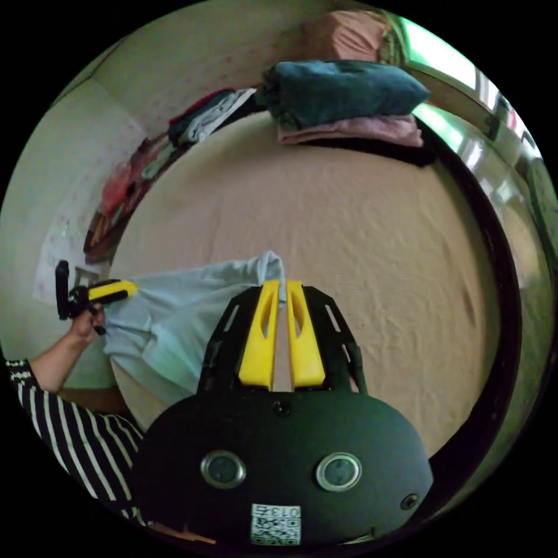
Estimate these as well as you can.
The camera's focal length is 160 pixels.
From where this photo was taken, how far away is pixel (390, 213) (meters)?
about 0.190m
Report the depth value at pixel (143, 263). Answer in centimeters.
about 32.6cm
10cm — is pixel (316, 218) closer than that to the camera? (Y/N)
N
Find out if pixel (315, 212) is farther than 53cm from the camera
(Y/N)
N
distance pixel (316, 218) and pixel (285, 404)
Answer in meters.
about 0.225m
